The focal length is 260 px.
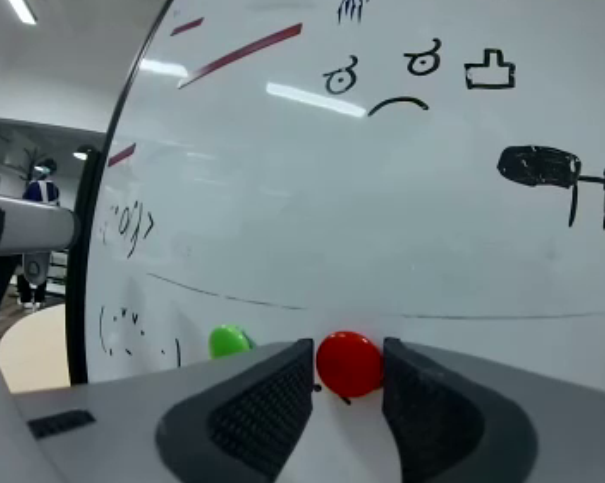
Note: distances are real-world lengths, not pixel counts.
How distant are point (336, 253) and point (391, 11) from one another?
0.15 meters

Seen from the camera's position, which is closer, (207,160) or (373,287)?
(373,287)

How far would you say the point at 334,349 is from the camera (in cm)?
11.2

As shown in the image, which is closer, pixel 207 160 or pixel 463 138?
pixel 463 138

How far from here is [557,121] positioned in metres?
0.07

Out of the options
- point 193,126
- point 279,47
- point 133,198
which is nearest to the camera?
point 279,47

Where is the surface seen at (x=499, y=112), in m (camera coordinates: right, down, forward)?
(0.085, -0.056, 0.085)

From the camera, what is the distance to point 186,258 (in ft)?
0.56

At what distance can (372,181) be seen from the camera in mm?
113

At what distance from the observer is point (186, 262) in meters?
0.17

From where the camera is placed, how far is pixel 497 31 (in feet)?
0.27

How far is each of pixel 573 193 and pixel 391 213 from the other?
7.9 cm

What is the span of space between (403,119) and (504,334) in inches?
4.12

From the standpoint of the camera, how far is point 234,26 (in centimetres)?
18.2

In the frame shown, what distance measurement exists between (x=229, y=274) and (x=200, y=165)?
0.261 feet

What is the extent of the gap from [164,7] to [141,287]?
0.39 meters

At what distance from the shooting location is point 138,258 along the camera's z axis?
205mm

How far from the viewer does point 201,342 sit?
16.0cm

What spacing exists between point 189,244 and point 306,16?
0.18m

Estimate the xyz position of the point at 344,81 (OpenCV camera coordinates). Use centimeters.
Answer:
(2.1, -8.7, 12.4)

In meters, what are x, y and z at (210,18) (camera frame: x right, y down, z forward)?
(-0.104, -0.220, 0.207)

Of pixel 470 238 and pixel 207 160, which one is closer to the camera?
pixel 470 238

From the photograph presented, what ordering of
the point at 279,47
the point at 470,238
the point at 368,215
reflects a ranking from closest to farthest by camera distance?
the point at 470,238 → the point at 368,215 → the point at 279,47
